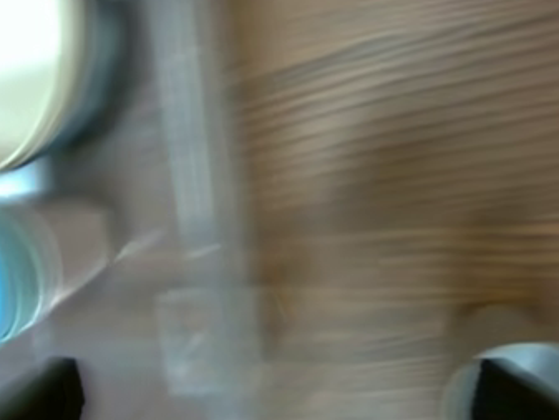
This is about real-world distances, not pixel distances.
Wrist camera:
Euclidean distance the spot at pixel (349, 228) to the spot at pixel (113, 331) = 7.5 in
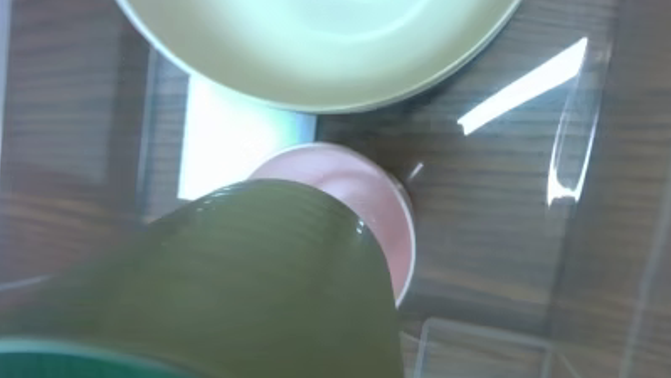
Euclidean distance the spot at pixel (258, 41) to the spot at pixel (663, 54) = 7.8 in
